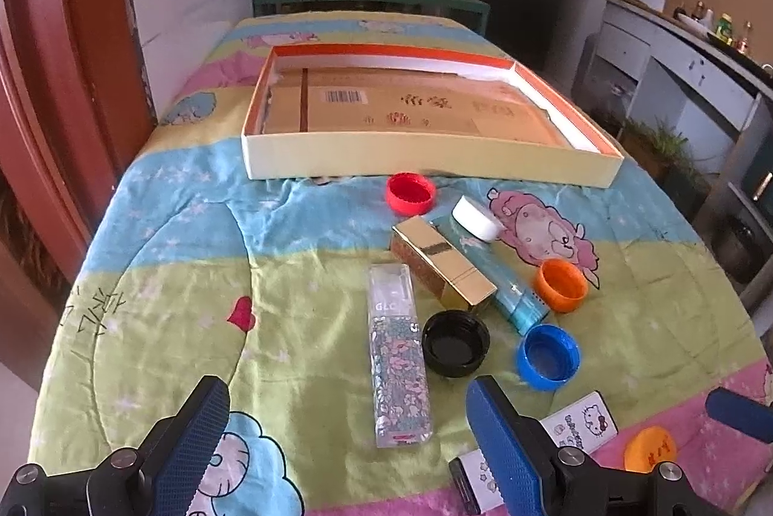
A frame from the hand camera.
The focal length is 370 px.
Express, in the camera's frame, the shift needed to bring the shallow orange-rimmed box tray at (332,109) to the location of the gold box at (436,263): left/right, up/down, forward/back. Measure in centimetres. Round it.
=> 6 centimeters right / 14 centimeters down / 12 centimeters back
Is the gold box at (436,263) narrow enough to be grasped by fingers that can open only to 4 centimeters?
=> yes
In camera-relative terms, what left/right, up/down and forward/back movement carries the red cap at (409,194) to the position of the gold box at (436,263)? Measure in centimetres. Round it.
=> 0 centimeters right / 5 centimeters down / 6 centimeters back
